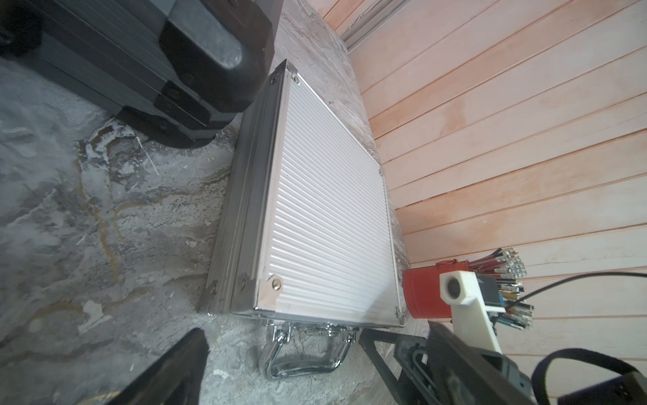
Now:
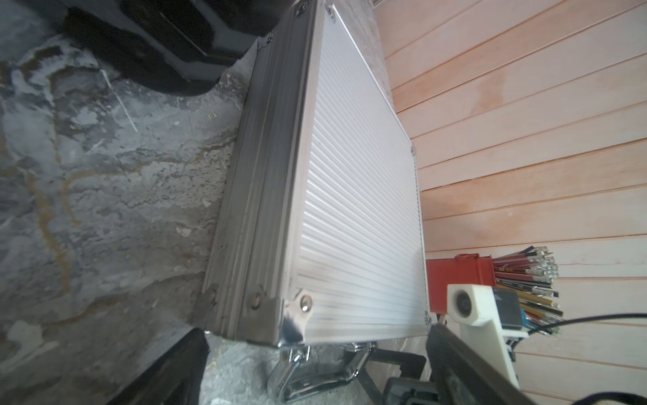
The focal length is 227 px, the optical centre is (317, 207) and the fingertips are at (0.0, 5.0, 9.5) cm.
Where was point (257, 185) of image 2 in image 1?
[243, 207]
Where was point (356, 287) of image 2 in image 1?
[323, 278]
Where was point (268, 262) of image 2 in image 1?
[250, 257]
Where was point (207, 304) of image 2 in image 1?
[209, 295]
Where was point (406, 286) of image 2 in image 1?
[373, 282]
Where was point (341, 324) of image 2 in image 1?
[309, 303]
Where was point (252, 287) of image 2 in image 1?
[240, 275]
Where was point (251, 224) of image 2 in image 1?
[239, 234]
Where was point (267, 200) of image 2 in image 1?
[249, 216]
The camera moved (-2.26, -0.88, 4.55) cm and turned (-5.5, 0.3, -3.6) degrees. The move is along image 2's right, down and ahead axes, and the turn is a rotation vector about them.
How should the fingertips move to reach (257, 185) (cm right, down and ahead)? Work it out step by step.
In image 1: (243, 207)
Lens distortion: small
Without the rotation = (243, 207) rotated by (5.5, -0.3, 3.6) degrees = (242, 180)
Disparity in x = 242 − 257 = -15 px
Pixels from centre = 242 − 317 = -75 px
Depth = (focal length × move right − pixels from centre × move ahead) ÷ disparity = (227 × (-2.26) − (-75) × 4.55) ÷ (-15) = (-513.02 − (-341.25)) ÷ (-15) = -171.77 ÷ (-15) = 11.5 cm
Right of the camera = (x − centre x) × depth ÷ focal length = (257 − 317) × 11.5 ÷ 227 = -3.0 cm
Down from the camera = (y − centre y) × depth ÷ focal length = (185 − 207) × 11.5 ÷ 227 = -1.1 cm
Offset = (right, down, depth) − fingertips = (-3.0, -1.1, 11.5) − (0.0, 5.0, 9.5) = (-3.0, -6.1, 2.0) cm
Is that point where the fingertips would close? no
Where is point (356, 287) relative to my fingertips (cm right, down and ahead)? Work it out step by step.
In image 1: (323, 278)
Lens distortion: small
Without the rotation = (323, 278) rotated by (5.5, -0.3, 3.6) degrees = (318, 255)
Disparity in x = 318 − 356 = -38 px
Pixels from centre = 318 − 317 = 1 px
Depth = (focal length × move right − pixels from centre × move ahead) ÷ disparity = (227 × (-2.26) − 1 × 4.55) ÷ (-38) = (-513.02 − 4.55) ÷ (-38) = -517.57 ÷ (-38) = 13.6 cm
Right of the camera ≈ 2.3 cm
Down from the camera ≈ 4.5 cm
Offset = (right, down, depth) − fingertips = (2.3, 4.5, 13.6) − (0.0, 5.0, 9.5) = (2.3, -0.5, 4.1) cm
Is that point where the fingertips would close? no
